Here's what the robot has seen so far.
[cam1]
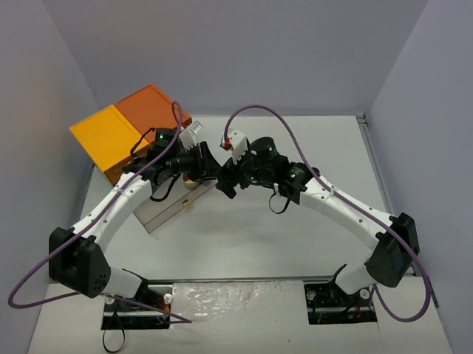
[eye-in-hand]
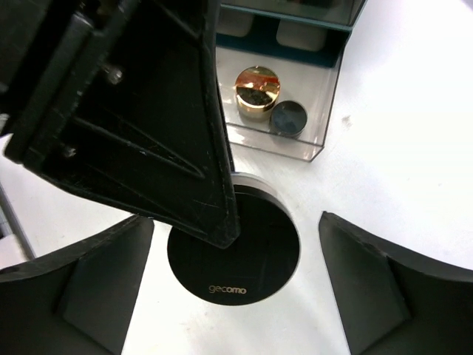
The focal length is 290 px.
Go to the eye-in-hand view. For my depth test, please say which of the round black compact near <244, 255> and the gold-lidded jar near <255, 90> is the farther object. gold-lidded jar
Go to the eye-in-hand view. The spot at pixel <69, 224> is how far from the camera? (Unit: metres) 0.38
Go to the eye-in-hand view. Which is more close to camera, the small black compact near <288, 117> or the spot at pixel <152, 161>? spot at pixel <152, 161>
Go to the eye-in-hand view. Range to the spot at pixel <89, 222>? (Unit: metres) 0.38
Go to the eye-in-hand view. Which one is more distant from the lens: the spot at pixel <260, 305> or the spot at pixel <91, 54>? spot at pixel <260, 305>
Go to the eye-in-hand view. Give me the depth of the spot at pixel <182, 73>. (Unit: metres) 0.09
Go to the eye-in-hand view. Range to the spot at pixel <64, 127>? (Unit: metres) 0.08
